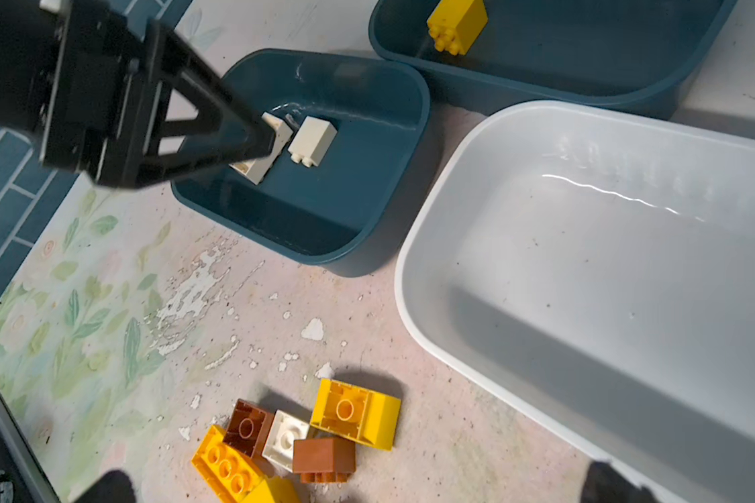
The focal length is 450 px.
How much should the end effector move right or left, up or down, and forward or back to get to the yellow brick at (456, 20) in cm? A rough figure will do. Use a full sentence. My fingers reach the yellow brick at (456, 20) once I move 10 centimetres right, 6 centimetres up and 35 centimetres forward.
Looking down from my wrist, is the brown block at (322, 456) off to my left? Yep
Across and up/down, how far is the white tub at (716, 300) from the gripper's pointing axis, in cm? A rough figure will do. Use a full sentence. The in-plane displacement from the gripper axis to the white tub at (716, 300) amounts to 21 centimetres right and 6 centimetres down.
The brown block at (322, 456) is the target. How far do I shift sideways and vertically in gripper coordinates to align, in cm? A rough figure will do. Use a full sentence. In the tool frame, pointing the fingers straight at the brown block at (322, 456) calls for a shift of 1 centimetre left and 17 centimetres down.
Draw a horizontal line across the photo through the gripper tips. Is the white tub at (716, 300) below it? Nope.
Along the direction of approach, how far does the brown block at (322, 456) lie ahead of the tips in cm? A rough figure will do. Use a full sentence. The brown block at (322, 456) lies ahead of the gripper tips, along the gripper axis, by 14 centimetres.
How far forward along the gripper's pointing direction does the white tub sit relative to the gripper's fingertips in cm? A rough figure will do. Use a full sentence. Moving straight along its axis, the tool tip reaches the level of the white tub after 15 centimetres.
